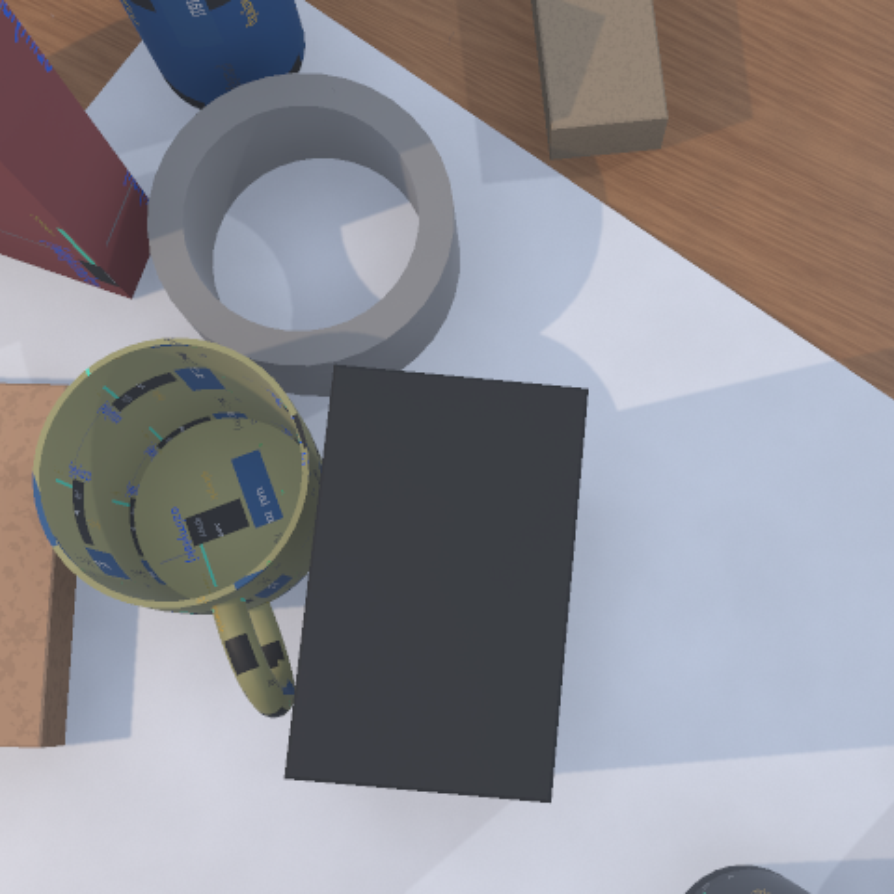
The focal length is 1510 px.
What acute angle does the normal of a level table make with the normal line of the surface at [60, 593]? 89°
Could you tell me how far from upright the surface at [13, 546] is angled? 90°
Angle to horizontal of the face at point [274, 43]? 90°
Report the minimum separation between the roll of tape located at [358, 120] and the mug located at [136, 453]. 0.007 metres
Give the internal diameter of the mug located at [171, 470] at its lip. 0.074 metres
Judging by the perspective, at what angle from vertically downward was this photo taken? 10°
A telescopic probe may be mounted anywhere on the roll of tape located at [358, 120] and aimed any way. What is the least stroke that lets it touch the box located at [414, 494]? 0.028 metres
